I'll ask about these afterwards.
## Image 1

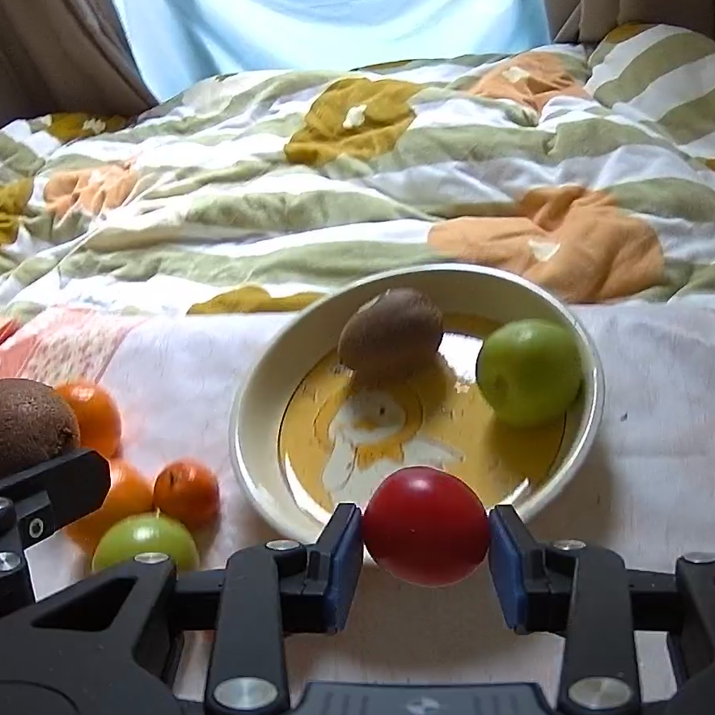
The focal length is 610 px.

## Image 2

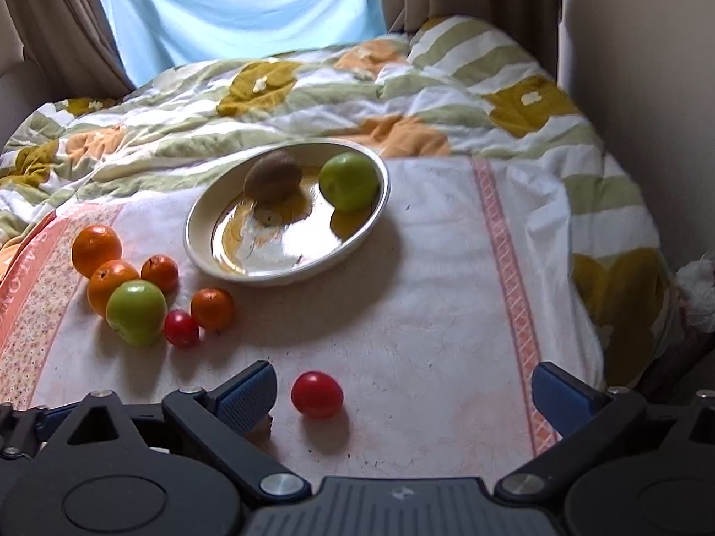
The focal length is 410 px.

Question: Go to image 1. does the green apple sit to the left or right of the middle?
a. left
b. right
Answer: b

